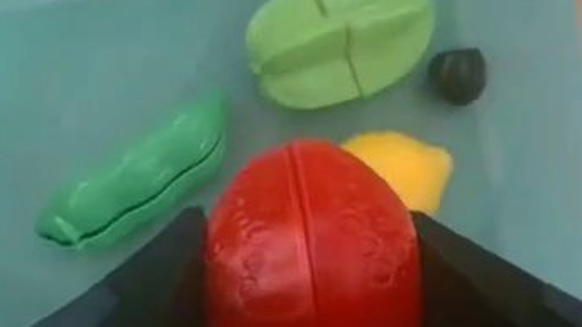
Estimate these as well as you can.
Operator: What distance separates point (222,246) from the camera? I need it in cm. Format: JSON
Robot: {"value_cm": 8.7}
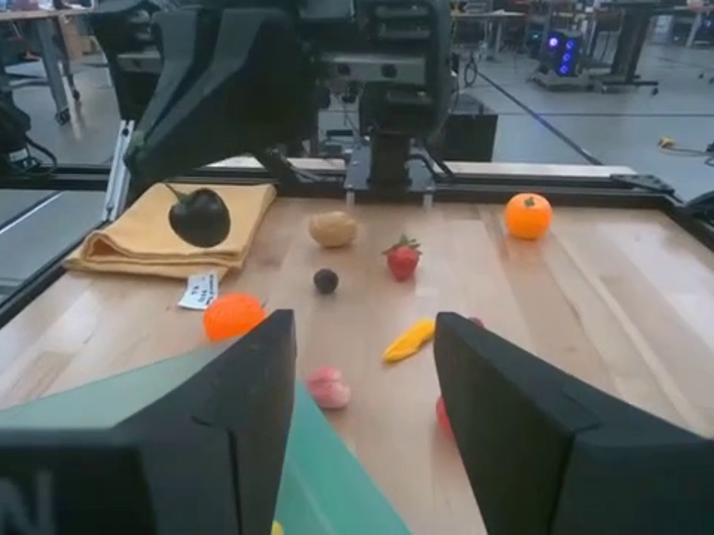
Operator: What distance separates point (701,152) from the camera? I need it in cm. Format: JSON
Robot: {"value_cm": 371.8}
